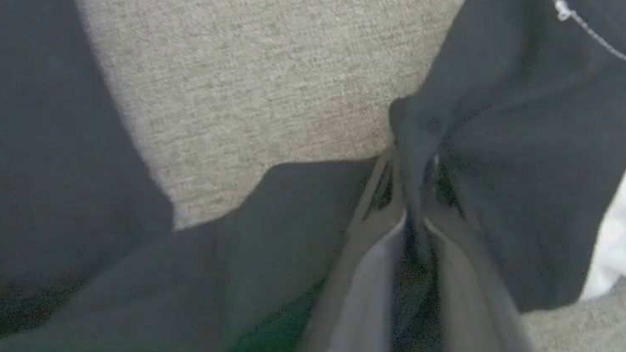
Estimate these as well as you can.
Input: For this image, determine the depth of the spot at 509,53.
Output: roughly 102 millimetres
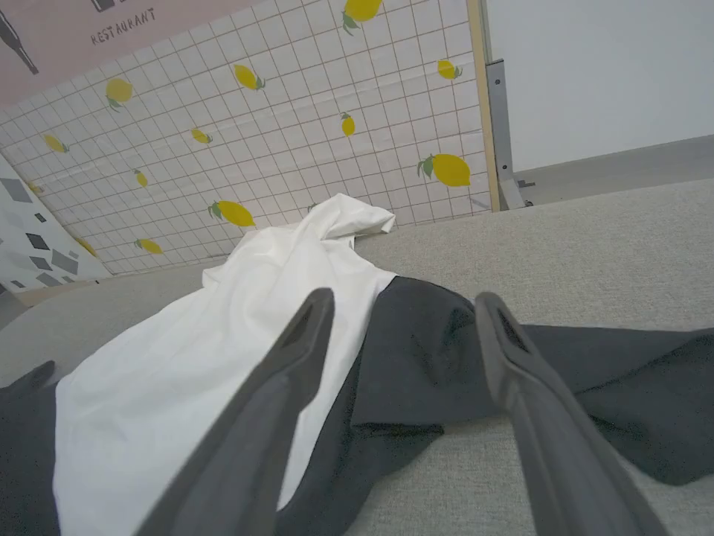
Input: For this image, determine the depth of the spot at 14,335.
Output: roughly 514 millimetres
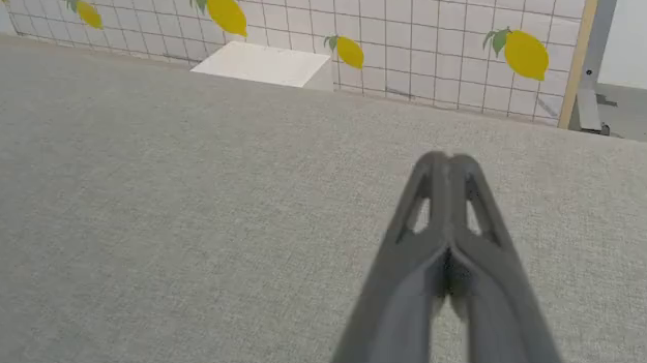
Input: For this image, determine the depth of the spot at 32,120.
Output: roughly 438 millimetres
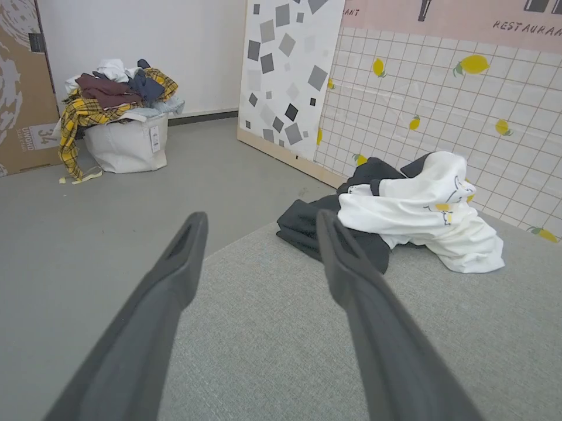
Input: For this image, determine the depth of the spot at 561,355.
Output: roughly 265 millimetres
